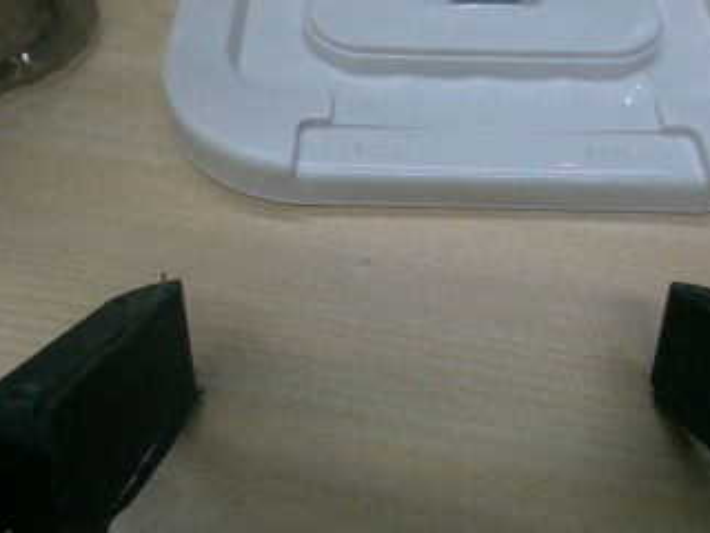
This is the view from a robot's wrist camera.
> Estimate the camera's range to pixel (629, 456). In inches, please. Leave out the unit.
3.5
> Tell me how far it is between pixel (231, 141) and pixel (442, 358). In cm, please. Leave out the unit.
6.6
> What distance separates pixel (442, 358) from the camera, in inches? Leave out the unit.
3.9
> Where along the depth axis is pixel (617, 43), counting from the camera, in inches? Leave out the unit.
4.7
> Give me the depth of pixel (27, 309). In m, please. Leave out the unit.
0.107
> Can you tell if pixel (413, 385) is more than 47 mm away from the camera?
yes
